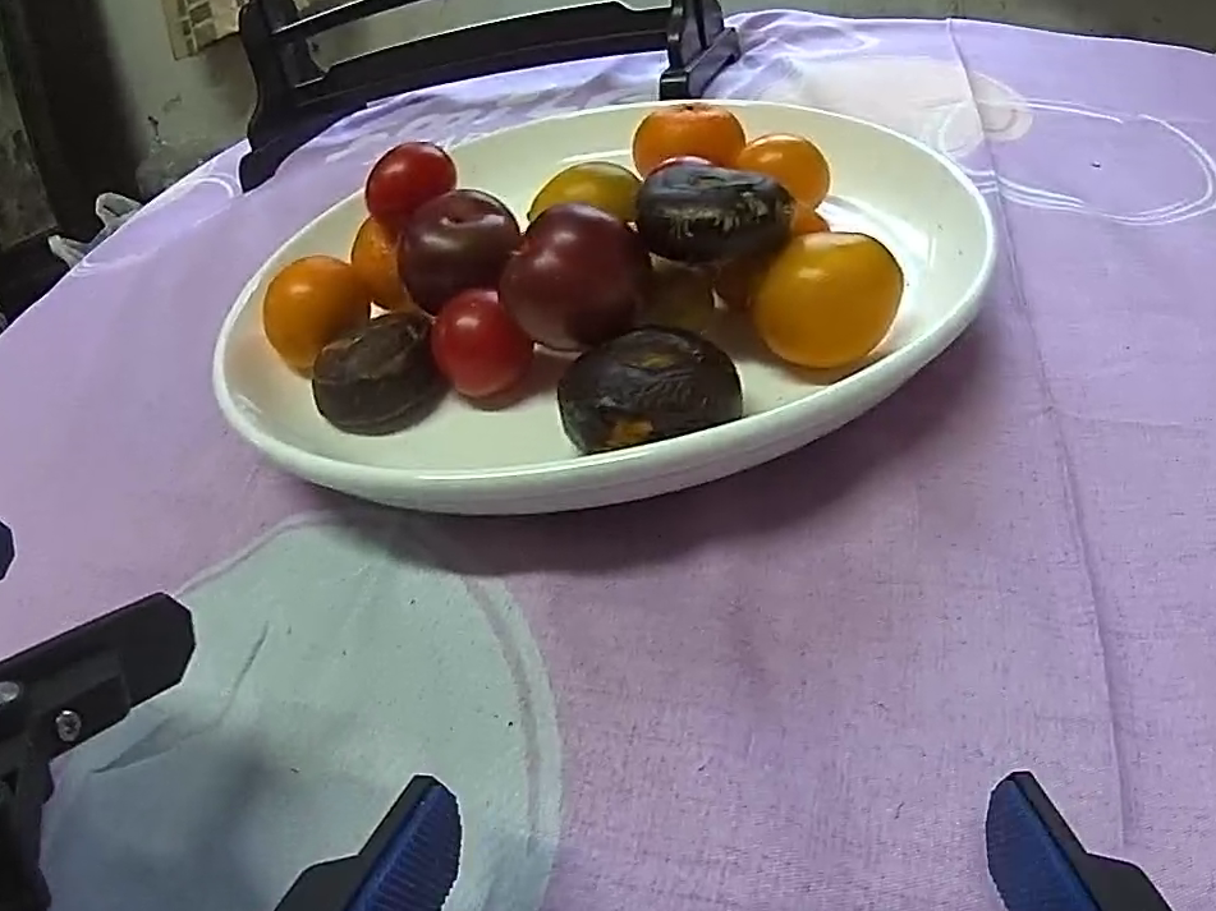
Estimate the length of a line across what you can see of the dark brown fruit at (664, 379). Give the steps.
Physical span: about 4.1 cm
Edges: (559, 403), (734, 365)
Apparent span = sqrt((734 - 559)^2 + (403 - 365)^2) = 179 px
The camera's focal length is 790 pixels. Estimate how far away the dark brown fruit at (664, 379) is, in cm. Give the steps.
Distance = focal length * physical span / apparent span = 790 * 4.1 / 179 = 18.1 cm
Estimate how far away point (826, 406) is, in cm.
15.8
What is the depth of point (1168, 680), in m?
0.141
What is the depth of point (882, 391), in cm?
16.6
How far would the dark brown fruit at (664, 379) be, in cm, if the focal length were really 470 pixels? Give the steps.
Distance = focal length * physical span / apparent span = 470 * 4.1 / 179 = 10.8 cm
